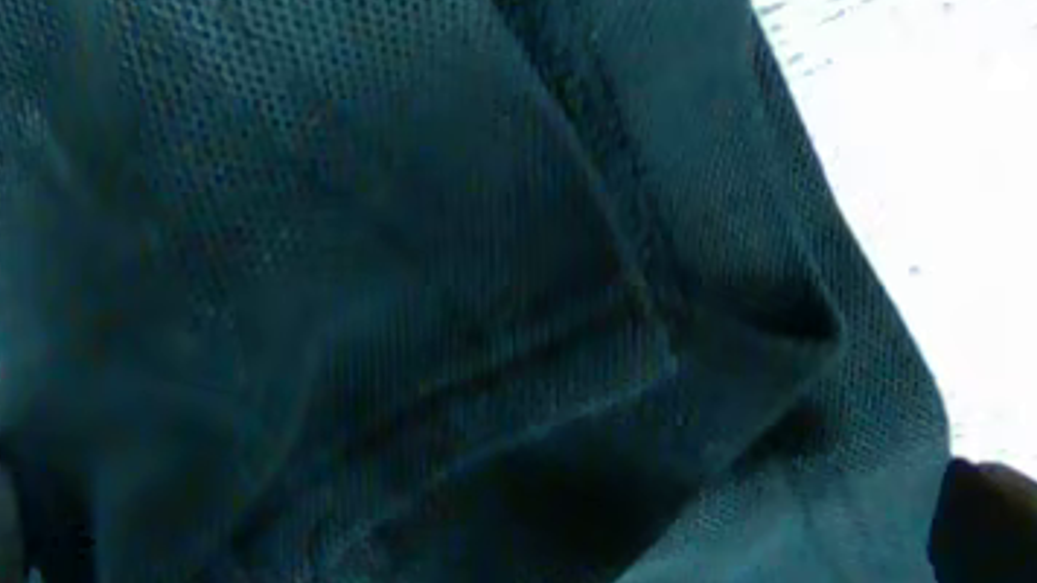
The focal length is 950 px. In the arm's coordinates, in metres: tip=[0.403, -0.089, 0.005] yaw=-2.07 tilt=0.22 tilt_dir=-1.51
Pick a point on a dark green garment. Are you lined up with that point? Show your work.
Dark green garment: at (50, 155)
Where the gripper would land: (486, 447)
Error right in the image: about -0.041 m
Error up in the image: about 0.035 m
Image right, in the arm's axes = (cos(yaw), sin(yaw)) = (cos(-2.07), sin(-2.07)) = (-0.479, -0.878)
Image up, in the arm's axes = (-sin(yaw), cos(yaw)) = (0.878, -0.479)
Move = error right * image right + error up * image up = -0.041 * (-0.479, -0.878) + 0.035 * (0.878, -0.479) = (0.050, 0.019) m
New position = tip + move = (0.403, -0.089) + (0.050, 0.019) = (0.453, -0.070) m
Distance to move = sqrt(0.050^2 + 0.019^2) = 0.053 m
Lined up (within 0.02 m)? 0.053 >= 0.02, so no
